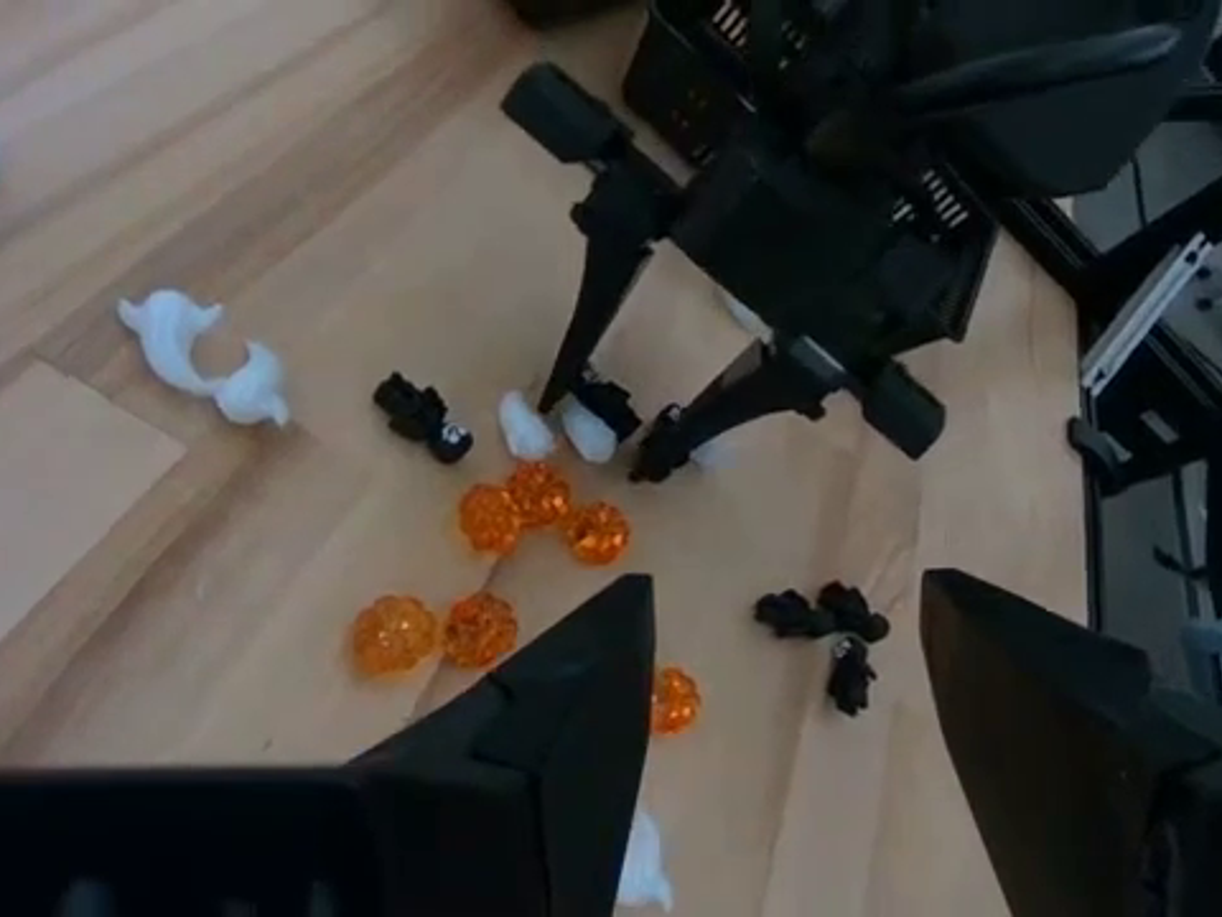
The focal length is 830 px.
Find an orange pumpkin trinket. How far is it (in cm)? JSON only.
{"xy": [479, 627], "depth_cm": 25.7}
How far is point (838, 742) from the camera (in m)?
0.34
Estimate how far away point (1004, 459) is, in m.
0.52
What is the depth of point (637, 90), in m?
0.42
